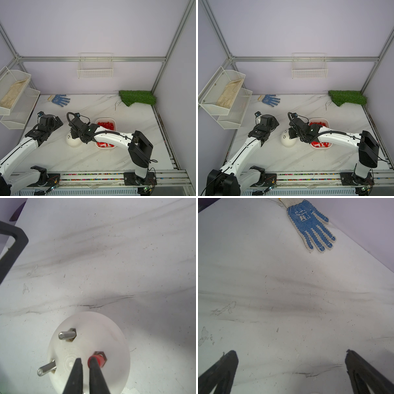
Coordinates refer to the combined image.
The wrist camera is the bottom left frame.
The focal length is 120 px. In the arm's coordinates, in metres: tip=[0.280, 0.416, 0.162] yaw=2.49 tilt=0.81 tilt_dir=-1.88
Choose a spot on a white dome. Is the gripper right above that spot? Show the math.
White dome: at (99, 332)
Going straight down, the gripper lands at: (109, 347)
Error right in the picture ≈ 0.005 m, after correcting for the viewing angle (in raw pixels, the point is left of the landing spot)
Error up in the picture ≈ 0.024 m
Picture right, in the arm's axes = (cos(yaw), sin(yaw)) = (cos(2.49), sin(2.49)) = (-0.795, 0.606)
Picture up, in the arm's axes = (-sin(yaw), cos(yaw)) = (-0.606, -0.795)
Move = error right × picture right + error up × picture up = 0.005 × (-0.795, 0.606) + 0.024 × (-0.606, -0.795) = (-0.019, -0.016) m
Target = tip + move = (0.280, 0.416) + (-0.019, -0.016) = (0.261, 0.400) m
Distance to move = √((-0.019)² + (-0.016)²) = 0.025 m
Lined up (within 0.02 m)? 0.025 ≥ 0.02, so no
